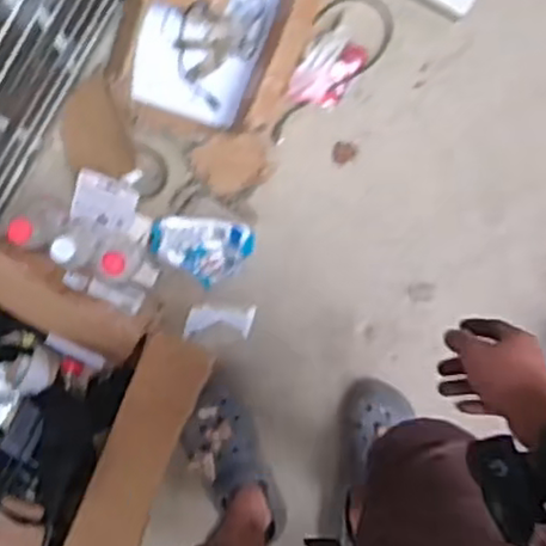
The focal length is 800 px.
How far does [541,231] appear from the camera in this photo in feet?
4.245

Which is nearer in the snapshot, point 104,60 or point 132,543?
point 132,543

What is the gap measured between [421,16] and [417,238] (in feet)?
1.110

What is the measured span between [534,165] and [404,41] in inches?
10.91

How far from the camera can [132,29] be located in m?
1.113

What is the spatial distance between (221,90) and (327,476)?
0.618 m

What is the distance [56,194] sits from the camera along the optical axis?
1213mm

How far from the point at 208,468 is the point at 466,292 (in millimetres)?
478

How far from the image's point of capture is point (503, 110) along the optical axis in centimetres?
127.1

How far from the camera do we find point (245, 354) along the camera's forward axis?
4.198 ft

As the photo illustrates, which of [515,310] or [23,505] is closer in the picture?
[23,505]

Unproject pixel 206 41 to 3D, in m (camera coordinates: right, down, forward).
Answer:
(-0.103, -0.355, 1.198)

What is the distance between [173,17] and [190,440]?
0.641 metres

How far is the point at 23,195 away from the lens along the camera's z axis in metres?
1.189

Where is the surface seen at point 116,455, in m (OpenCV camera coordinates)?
(-0.215, 0.248, 1.090)

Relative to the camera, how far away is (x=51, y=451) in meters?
1.076

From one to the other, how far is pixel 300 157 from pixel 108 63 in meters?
0.326

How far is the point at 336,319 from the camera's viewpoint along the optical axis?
127.3cm

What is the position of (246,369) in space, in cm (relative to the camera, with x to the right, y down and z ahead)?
(-4.6, 15.1, 128.3)

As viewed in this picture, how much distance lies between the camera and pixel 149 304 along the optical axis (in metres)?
1.232
